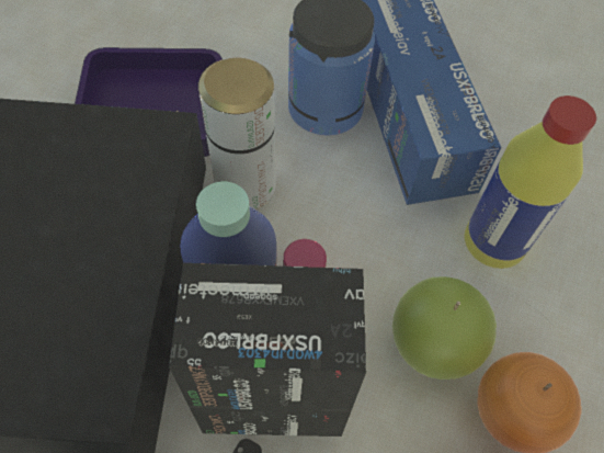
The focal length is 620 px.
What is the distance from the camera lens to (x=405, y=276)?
51.2 cm

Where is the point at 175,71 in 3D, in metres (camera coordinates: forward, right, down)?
(0.616, -0.124, -0.153)

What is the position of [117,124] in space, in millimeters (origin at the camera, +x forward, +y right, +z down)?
(488, -144, -80)

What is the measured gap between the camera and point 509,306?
0.50m

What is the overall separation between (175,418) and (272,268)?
0.17 m

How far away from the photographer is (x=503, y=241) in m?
0.48

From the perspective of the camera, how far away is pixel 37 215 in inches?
17.48

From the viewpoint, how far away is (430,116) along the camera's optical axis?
511 mm

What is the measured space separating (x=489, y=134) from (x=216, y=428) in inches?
12.24

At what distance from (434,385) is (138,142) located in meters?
0.29

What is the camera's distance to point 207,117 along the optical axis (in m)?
0.45

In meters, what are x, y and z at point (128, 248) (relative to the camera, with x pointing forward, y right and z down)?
(0.433, -0.120, 0.015)

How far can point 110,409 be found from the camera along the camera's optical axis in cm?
37.7

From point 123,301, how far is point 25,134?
166 mm

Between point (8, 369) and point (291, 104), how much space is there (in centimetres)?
32.4

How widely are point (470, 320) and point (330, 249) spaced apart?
14.4cm

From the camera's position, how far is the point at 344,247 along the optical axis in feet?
1.72

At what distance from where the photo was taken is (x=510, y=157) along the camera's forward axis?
429 mm
